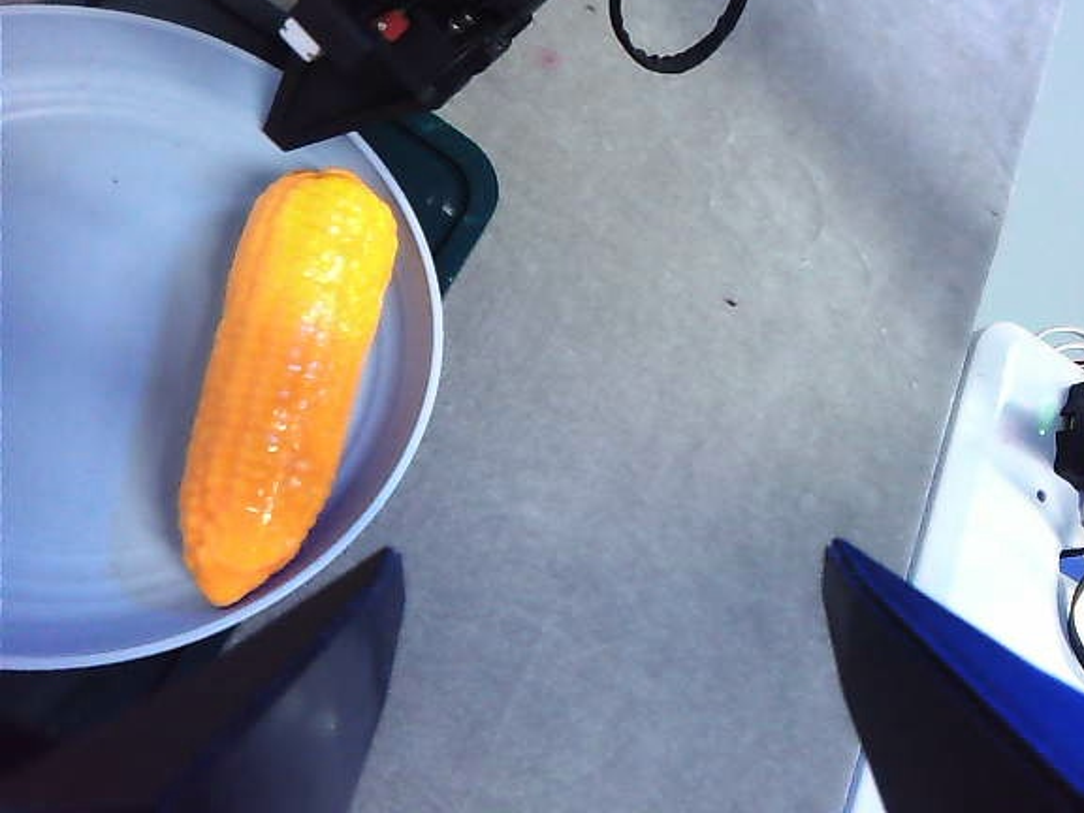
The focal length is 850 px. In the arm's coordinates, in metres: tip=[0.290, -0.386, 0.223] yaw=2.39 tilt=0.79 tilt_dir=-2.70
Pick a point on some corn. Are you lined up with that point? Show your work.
Corn: at (315, 253)
Where the gripper would land if lowered straight down: (425, 638)
Gap right in the image ≈ -0.051 m
Gap up in the image ≈ 0.107 m
Image right, in the arm's axes = (cos(yaw), sin(yaw)) = (cos(2.39), sin(2.39)) = (-0.731, 0.683)
Image up, in the arm's axes = (-sin(yaw), cos(yaw)) = (-0.683, -0.731)
Move = gap right * image right + gap up * image up = -0.051 * (-0.731, 0.683) + 0.107 * (-0.683, -0.731) = (-0.036, -0.113) m
Target = tip + move = (0.290, -0.386) + (-0.036, -0.113) = (0.254, -0.499) m
Distance to move = sqrt((-0.036)^2 + (-0.113)^2) = 0.119 m
Lined up (within 0.02 m)? 0.119 >= 0.02, so no
